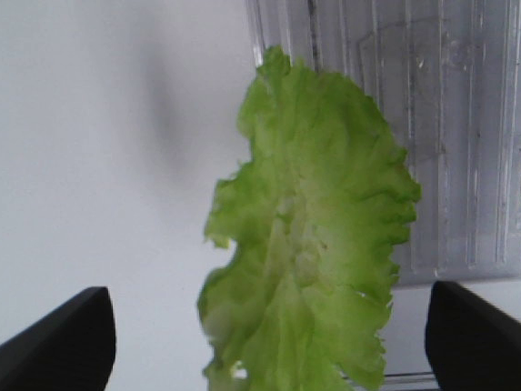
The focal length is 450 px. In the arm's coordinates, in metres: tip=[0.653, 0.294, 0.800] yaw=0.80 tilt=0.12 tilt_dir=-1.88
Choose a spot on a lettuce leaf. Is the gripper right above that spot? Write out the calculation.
Lettuce leaf: at (316, 211)
Spot straight below the gripper: (268, 316)
Offset right in the image: about 0.012 m
Offset up in the image: about 0.013 m
Image right, in the arm's axes = (cos(yaw), sin(yaw)) = (cos(0.80), sin(0.80)) = (0.697, 0.717)
Image up, in the arm's axes = (-sin(yaw), cos(yaw)) = (-0.717, 0.697)
Move = offset right * image right + offset up * image up = 0.012 * (0.697, 0.717) + 0.013 * (-0.717, 0.697) = (-0.001, 0.018) m
Target = tip + move = (0.653, 0.294) + (-0.001, 0.018) = (0.652, 0.312) m
Distance to move = sqrt((-0.001)^2 + 0.018^2) = 0.018 m
Lined up (within 0.02 m)? 0.018 < 0.02, so yes
